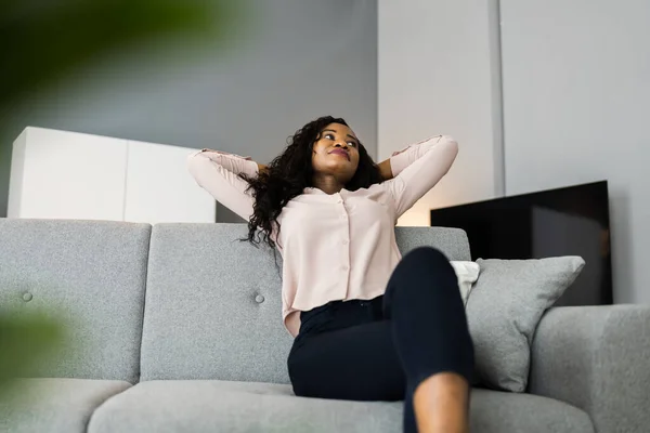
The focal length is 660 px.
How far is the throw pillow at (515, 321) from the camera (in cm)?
152.2
